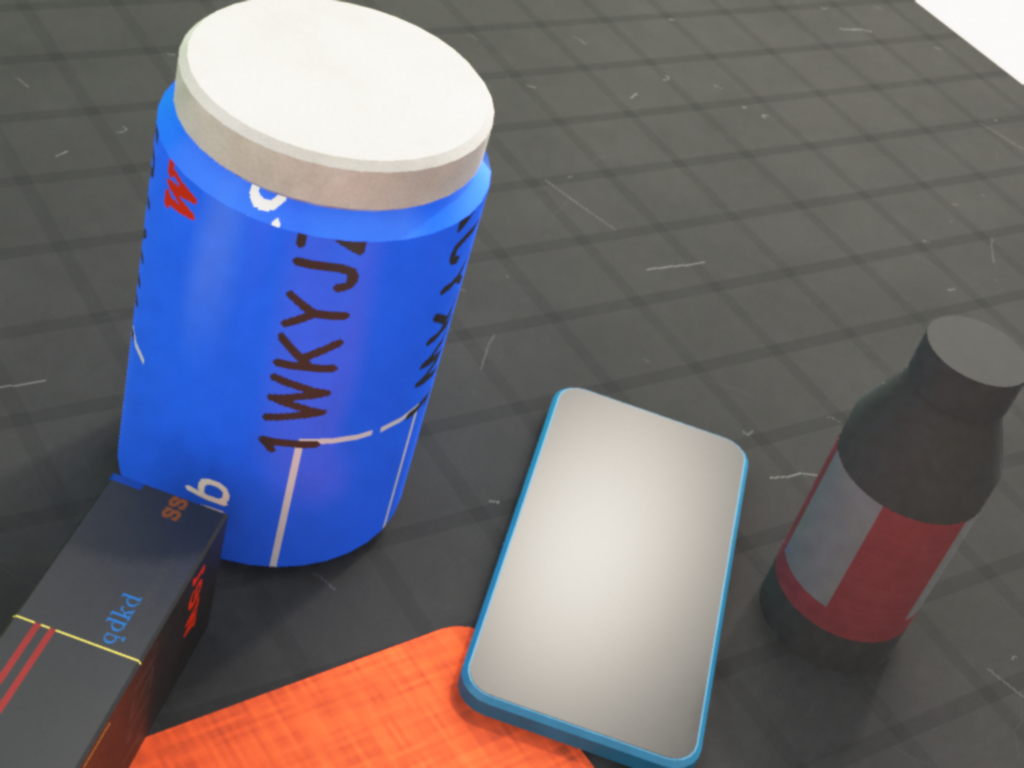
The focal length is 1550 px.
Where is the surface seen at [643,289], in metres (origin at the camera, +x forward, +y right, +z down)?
(0.612, 0.052, -0.037)

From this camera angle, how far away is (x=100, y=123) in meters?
0.61

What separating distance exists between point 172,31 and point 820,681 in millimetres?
395

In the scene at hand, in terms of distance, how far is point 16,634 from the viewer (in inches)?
14.16

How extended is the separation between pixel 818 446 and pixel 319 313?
0.789 ft

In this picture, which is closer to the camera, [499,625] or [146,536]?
[146,536]

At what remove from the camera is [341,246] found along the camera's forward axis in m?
0.38

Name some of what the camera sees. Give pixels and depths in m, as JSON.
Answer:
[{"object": "phone", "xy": [611, 585], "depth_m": 0.473}]

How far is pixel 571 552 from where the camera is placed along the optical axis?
47.9cm

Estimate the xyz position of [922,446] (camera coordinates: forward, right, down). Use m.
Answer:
(0.430, 0.114, 0.017)

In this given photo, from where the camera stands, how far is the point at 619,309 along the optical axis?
23.53 inches

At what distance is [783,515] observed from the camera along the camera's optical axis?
53.0 centimetres

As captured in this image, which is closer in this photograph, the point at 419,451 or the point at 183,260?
the point at 183,260

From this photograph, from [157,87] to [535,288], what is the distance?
180mm

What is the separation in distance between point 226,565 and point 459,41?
13.92 inches

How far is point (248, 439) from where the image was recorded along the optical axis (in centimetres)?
41.6

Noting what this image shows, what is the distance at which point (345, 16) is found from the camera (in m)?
0.42

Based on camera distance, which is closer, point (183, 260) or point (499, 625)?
point (183, 260)
